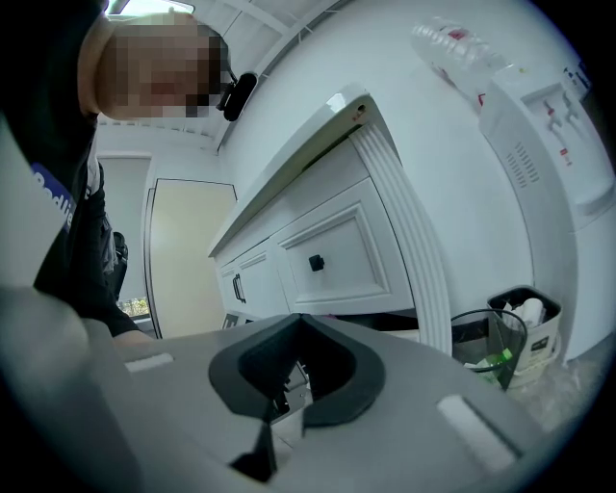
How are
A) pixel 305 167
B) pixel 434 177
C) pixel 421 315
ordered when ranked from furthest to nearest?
pixel 434 177 → pixel 305 167 → pixel 421 315

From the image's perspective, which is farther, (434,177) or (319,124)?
(434,177)

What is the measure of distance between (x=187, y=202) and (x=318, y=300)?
5.513 feet

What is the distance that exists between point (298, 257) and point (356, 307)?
6.60 inches

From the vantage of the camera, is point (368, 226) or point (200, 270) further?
point (200, 270)

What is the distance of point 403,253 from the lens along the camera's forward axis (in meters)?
0.193

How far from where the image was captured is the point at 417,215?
177 millimetres

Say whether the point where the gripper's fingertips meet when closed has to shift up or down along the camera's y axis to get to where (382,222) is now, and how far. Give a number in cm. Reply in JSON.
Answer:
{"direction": "up", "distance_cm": 8.5}

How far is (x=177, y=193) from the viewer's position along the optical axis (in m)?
1.203

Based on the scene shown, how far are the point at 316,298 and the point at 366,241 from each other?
16.7 centimetres

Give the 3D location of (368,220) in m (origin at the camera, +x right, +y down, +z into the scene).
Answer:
(0.102, -0.036, 0.227)

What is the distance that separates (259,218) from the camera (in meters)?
0.445

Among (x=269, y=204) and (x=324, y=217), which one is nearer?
(x=324, y=217)

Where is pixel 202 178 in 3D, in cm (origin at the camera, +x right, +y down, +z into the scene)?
(-148.6, -92.0, 171.3)

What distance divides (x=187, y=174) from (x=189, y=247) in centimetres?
125.7

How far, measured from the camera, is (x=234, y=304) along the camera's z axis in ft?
2.163

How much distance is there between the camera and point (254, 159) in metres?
1.362

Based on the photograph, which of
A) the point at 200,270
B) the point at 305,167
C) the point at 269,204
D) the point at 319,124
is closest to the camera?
the point at 319,124

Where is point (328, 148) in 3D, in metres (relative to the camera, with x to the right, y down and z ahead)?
(0.045, -0.192, 0.263)

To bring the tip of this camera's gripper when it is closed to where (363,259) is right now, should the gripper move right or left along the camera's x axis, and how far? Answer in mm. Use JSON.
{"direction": "right", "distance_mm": 106}

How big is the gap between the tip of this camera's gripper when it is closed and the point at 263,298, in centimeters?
40.2

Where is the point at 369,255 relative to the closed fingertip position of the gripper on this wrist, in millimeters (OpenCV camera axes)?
(113, -31, 126)

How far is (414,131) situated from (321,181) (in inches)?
24.78

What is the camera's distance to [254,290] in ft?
1.630

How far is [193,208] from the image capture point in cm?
127.1

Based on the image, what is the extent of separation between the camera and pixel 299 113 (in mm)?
909

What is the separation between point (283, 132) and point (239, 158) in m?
0.908
